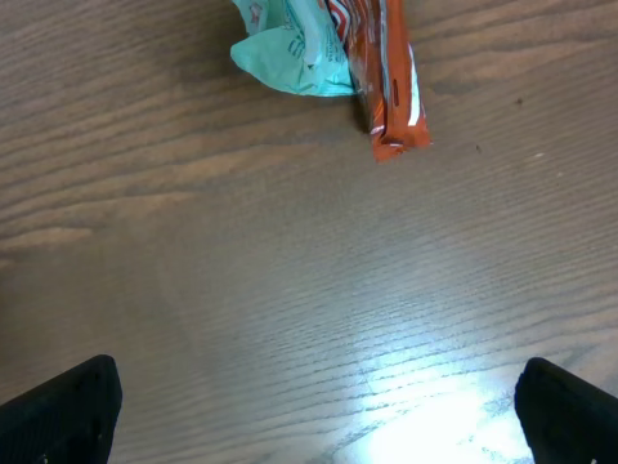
(1) In which direction and by how much should the end effector translate sideways to align with the orange-brown snack packet at (370, 21), in cm?
Solution: right 3.2
(2) Please estimate how far the teal packet at (290, 53) lies ahead of the gripper tips along its pointing axis. I need it in cm. Leave out the unit.
Solution: 17.3
(3) Given the wrist camera frame, should the end effector be moved up or down to point directly at the orange-brown snack packet at (370, 21)?
Solution: up
(4) The teal packet at (290, 53): lateral and vertical shift needed to align the TCP, in cm?
Solution: left 1.2 / up 6.0
(5) What's the approach-axis offset to the orange-brown snack packet at (370, 21) from the fingertips, in cm? Leave out the unit.
Solution: 19.3
